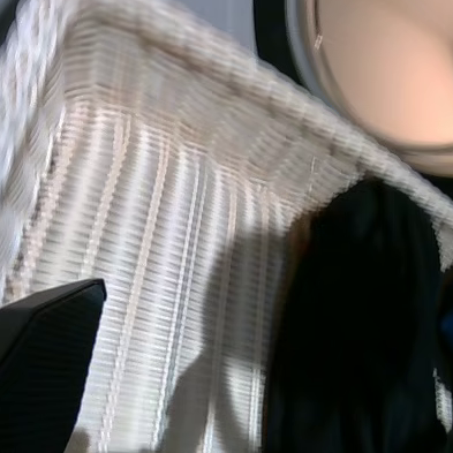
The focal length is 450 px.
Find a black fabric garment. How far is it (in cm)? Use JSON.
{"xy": [355, 437], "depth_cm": 21.5}
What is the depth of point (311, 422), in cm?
22.2
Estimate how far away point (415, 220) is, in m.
0.26
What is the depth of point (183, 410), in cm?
20.5
